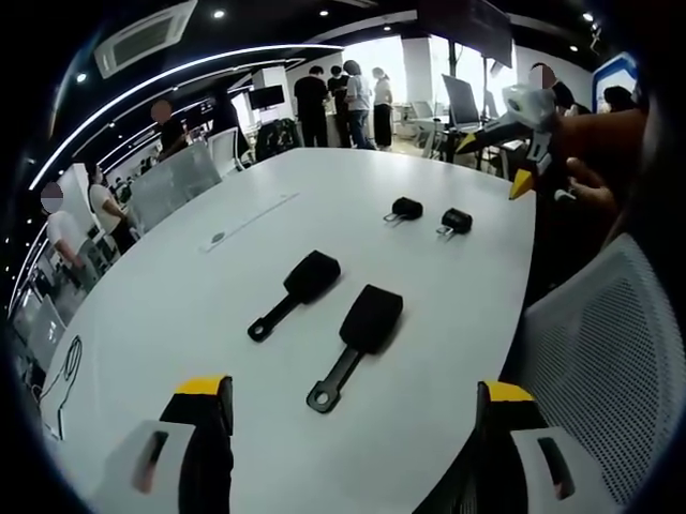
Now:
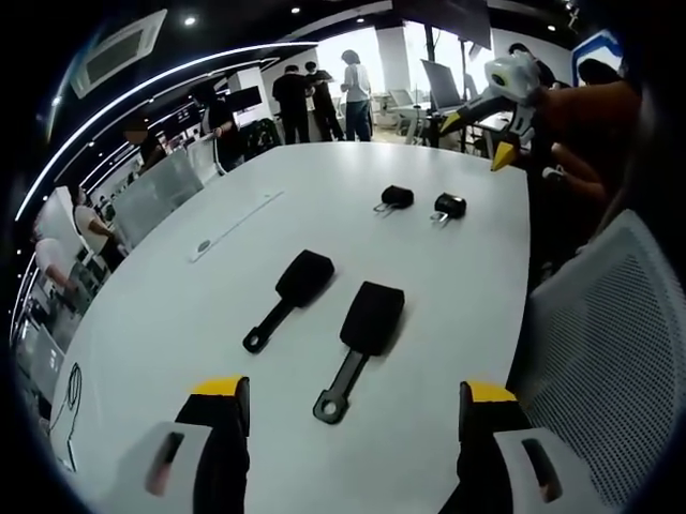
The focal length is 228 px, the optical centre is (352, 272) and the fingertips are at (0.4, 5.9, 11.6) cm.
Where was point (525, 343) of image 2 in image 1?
[515, 357]
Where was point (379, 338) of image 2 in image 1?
[376, 338]
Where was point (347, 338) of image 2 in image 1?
[346, 336]
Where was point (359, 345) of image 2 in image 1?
[356, 343]
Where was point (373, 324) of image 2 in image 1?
[371, 324]
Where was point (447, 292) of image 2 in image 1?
[445, 302]
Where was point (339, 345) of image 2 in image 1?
[337, 341]
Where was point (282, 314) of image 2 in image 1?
[288, 308]
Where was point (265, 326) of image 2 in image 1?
[270, 317]
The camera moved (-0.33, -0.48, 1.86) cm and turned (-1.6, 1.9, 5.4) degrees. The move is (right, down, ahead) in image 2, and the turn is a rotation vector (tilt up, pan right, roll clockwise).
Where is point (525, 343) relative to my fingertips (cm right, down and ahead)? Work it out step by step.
In image 1: (515, 357)
Lens distortion: too large to triangulate
Depth by eye ≈ 20.4 cm
Right of the camera ≈ 20.7 cm
Down from the camera ≈ 8.5 cm
Offset = (right, down, depth) − fingertips = (20.7, 8.5, 20.4) − (0.4, 5.9, 11.6) = (20.3, 2.6, 8.8) cm
If I closed now, would that point be between the fingertips? no
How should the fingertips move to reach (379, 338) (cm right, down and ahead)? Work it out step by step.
In image 1: (376, 338)
Lens distortion: small
Without the rotation = (376, 338) rotated by (1.6, -1.9, -5.4) degrees = (374, 329)
Disparity in y = 329 − 338 = -9 px, too small to triangulate
Depth by eye ≈ 21.5 cm
Right of the camera ≈ 2.7 cm
Down from the camera ≈ 6.5 cm
Offset = (right, down, depth) − fingertips = (2.7, 6.5, 21.5) − (0.4, 5.9, 11.6) = (2.3, 0.6, 9.9) cm
If I closed now, would that point be between the fingertips? no
